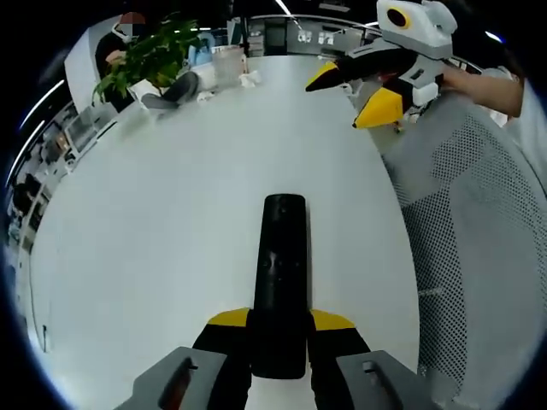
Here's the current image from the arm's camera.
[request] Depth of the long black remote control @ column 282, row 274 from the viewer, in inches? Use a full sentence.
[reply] In this image, the depth of the long black remote control @ column 282, row 274 is roughly 4.7 in.
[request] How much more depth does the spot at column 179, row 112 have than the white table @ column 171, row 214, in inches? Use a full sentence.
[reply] From the camera, the spot at column 179, row 112 is more distant than the white table @ column 171, row 214 by 6.7 in.
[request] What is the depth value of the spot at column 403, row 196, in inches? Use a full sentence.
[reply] The distance between the lens and the spot at column 403, row 196 is 7.7 in.
